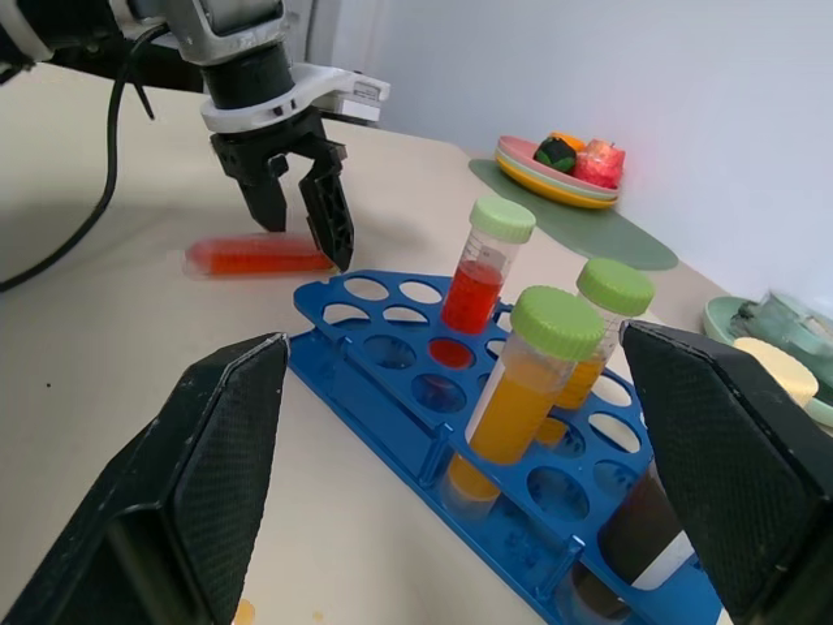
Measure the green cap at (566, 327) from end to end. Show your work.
Real size ~ 3.2 cm
Endpoints: (517, 303), (596, 343)
Size in the image = sqrt((596 - 517)**2 + (343 - 303)**2) = 89 px
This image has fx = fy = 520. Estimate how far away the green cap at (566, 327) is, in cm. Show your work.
Distance = focal length * real size / size in the image = 520 * 3.2 / 89 = 18.7 cm
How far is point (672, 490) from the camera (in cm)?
8.3
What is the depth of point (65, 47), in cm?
26.6
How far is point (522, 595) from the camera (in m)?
0.216
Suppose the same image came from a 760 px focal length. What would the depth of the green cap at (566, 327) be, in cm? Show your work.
Distance = focal length * real size / size in the image = 760 * 3.2 / 89 = 27.3 cm
